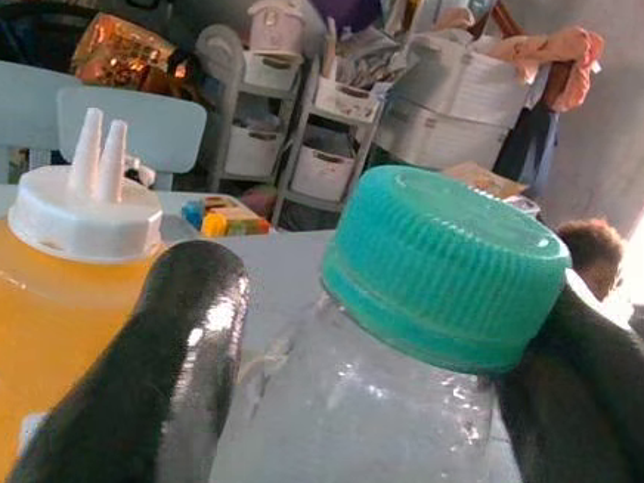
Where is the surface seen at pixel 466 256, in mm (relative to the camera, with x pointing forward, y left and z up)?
(70, -17, -2)

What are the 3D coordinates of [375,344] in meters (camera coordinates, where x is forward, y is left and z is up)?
(0.081, -0.007, -0.014)

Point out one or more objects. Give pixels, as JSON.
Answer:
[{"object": "teal-capped clear water bottle", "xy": [387, 415]}]

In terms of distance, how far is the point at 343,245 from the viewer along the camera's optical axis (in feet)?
0.264

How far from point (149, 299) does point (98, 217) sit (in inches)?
3.11

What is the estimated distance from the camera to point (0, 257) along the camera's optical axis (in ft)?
0.513

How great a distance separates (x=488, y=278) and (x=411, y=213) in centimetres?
1.2

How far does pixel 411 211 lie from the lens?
7.3 centimetres

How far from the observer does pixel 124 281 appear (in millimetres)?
161

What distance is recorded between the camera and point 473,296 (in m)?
0.071

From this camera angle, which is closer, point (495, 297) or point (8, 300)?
point (495, 297)

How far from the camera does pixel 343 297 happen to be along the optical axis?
0.080m

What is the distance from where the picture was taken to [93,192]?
15.7cm

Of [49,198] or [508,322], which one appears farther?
[49,198]

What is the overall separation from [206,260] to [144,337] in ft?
0.072

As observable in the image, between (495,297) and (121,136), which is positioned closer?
(495,297)

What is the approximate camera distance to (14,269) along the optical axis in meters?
0.154

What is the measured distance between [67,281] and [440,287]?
0.117 meters
